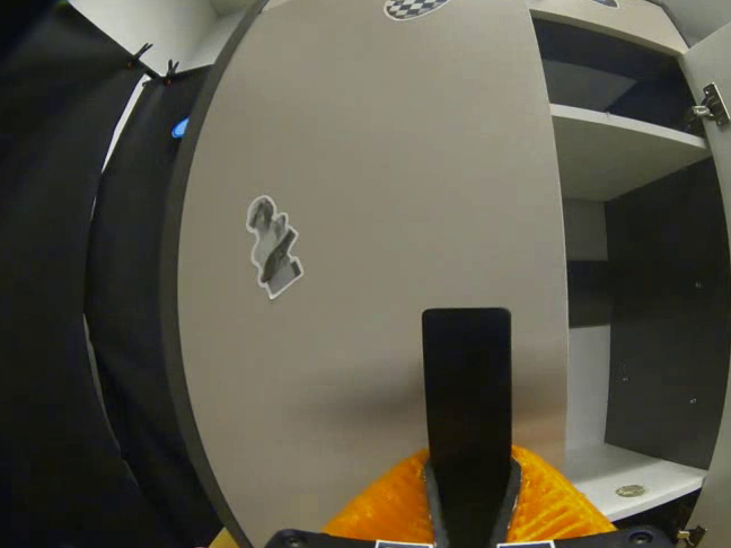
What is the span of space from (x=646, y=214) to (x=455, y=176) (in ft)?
0.96

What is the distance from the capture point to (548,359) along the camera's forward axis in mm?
181

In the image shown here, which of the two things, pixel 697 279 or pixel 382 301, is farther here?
pixel 697 279

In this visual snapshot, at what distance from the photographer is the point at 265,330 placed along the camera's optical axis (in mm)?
196

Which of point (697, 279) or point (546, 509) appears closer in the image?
point (546, 509)

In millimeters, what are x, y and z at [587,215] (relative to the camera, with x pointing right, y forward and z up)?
(289, 409, 94)

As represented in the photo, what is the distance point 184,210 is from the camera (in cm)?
20.7

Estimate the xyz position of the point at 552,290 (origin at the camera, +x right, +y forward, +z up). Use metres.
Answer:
(0.105, 0.185, -0.010)

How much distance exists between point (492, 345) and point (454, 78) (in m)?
0.20

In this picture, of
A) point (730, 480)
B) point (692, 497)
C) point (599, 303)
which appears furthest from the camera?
point (599, 303)

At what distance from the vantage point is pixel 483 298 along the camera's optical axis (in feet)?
0.62

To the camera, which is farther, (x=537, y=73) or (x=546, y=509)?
(x=537, y=73)

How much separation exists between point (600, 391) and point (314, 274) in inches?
17.45

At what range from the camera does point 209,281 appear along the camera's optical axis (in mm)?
201

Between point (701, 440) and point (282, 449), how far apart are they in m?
0.39

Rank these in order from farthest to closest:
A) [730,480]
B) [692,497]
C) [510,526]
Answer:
[692,497]
[730,480]
[510,526]

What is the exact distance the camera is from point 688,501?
0.19 meters

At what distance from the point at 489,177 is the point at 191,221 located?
0.601 ft

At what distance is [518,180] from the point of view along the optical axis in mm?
193

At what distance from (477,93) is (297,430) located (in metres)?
0.26

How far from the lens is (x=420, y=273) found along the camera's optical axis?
193 millimetres

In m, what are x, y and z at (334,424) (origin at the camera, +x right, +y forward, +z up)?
(-0.022, 0.189, -0.094)

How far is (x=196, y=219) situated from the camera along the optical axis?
206mm
